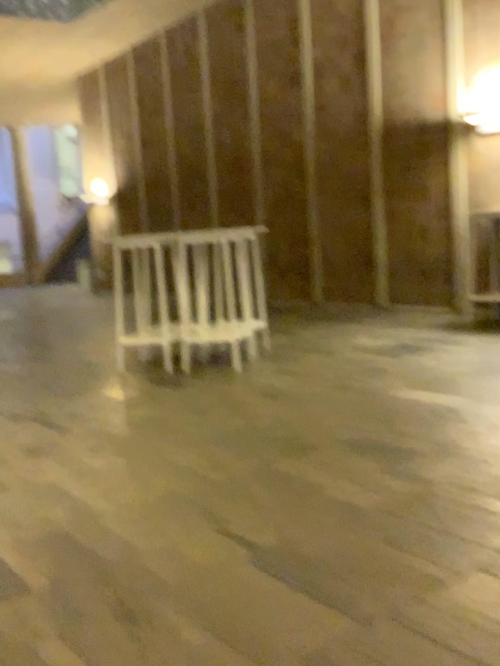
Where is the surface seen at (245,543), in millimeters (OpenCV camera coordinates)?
(-15, 765, 2698)

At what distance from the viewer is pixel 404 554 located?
2541 millimetres

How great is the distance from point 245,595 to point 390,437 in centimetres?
171

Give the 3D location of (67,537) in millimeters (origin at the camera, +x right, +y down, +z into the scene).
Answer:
(-699, 781, 2819)

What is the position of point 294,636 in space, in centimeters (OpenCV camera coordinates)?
(12, 85, 208)

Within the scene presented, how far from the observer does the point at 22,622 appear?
221 centimetres

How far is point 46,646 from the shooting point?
6.82 ft

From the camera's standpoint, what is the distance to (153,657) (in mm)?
2012

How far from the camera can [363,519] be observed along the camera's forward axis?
2.85 m

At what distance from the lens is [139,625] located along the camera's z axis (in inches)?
85.5

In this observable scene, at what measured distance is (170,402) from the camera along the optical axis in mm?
4791

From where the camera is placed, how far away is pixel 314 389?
4925mm

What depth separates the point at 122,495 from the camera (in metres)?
3.24
